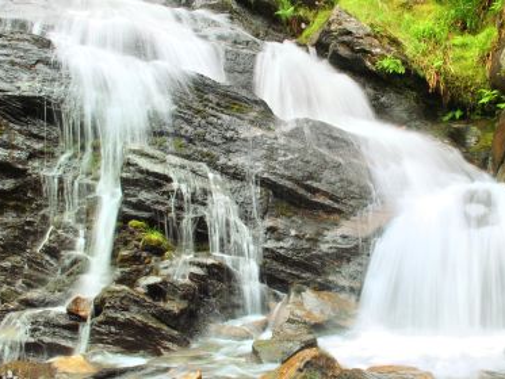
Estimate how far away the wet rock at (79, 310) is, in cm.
621.5
